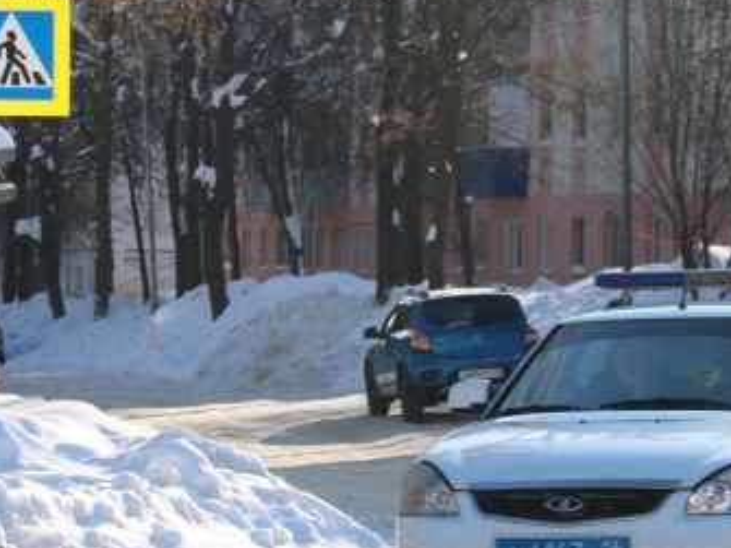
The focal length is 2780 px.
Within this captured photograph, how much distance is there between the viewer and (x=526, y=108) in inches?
2893

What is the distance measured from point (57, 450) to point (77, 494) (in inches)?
97.2

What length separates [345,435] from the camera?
32.3 metres

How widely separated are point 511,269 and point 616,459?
6642 centimetres

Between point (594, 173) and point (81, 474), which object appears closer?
point (81, 474)

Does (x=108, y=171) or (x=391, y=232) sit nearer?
(x=391, y=232)

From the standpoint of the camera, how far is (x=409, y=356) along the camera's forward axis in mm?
34285

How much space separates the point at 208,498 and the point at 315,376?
33.8m

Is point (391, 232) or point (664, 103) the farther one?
point (391, 232)

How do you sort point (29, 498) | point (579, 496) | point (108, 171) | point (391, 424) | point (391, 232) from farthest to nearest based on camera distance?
point (108, 171) > point (391, 232) > point (391, 424) > point (29, 498) > point (579, 496)

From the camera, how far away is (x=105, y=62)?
65667 mm

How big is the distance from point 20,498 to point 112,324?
5640cm

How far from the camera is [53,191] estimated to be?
7551cm

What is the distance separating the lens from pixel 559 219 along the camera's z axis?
241 ft

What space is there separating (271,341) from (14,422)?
118 feet

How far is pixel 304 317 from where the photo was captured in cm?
5454

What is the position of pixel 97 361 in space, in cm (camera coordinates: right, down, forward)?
(-647, 210, 6685)

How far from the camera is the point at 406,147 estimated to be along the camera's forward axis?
175ft

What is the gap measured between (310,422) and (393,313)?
6.15 ft

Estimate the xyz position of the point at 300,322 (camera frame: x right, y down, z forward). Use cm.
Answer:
(-128, 94, 5441)

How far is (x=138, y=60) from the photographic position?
227ft

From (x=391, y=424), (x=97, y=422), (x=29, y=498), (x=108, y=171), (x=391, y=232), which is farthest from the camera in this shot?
(x=108, y=171)

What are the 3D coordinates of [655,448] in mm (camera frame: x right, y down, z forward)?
(1096, 660, 10580)
